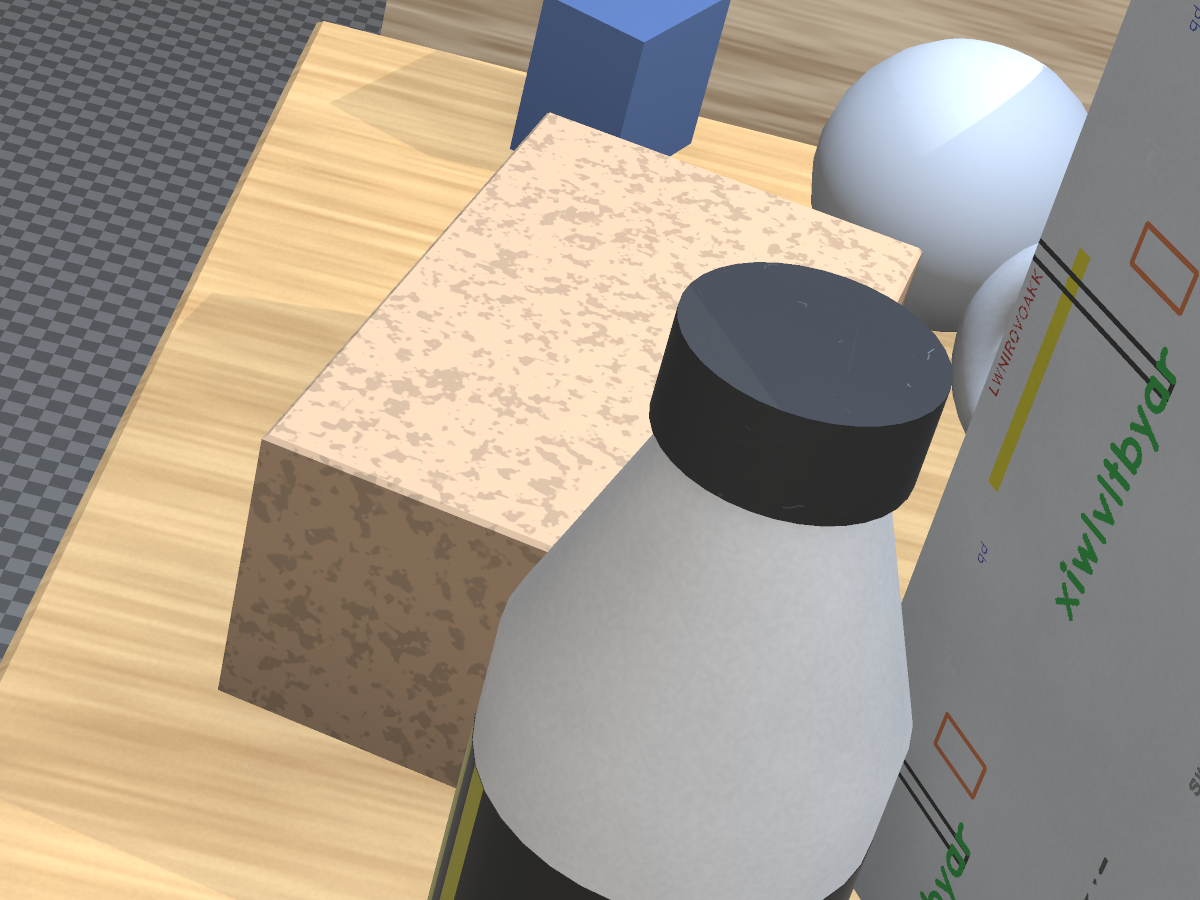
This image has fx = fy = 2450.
[request] which one is more distant the bottle near [716, 621] or the ball near [949, 162]
Reply in plain English.
[reply] Of the bottle near [716, 621] and the ball near [949, 162], the one farther from the camera is the ball.
[request] What distance separates the surface at [505, 750] from the camera? Reply in plain English.
[reply] Looking through the camera, the surface at [505, 750] is about 27.7 cm away.
[request] Which has the larger depth value, the surface at [955, 366] or the surface at [1148, 606]? Reply in plain English.
[reply] Between the surface at [955, 366] and the surface at [1148, 606], the one lying at greater depth is the surface at [955, 366].
[request] So how far is the surface at [1162, 510] from the ball near [949, 162]? Reply in plain English.
[reply] The direct distance between the surface at [1162, 510] and the ball near [949, 162] works out to 20.5 cm.
[request] What's the distance to the surface at [216, 68] from the camera position? Reply in plain English.
[reply] The camera is separated from the surface at [216, 68] by 232.2 cm.
[request] Which has the lower depth value, the surface at [44, 247] or the surface at [504, 554]? Reply in plain English.
[reply] Checking the surface at [44, 247] against the surface at [504, 554], the one with less depth is the surface at [504, 554].
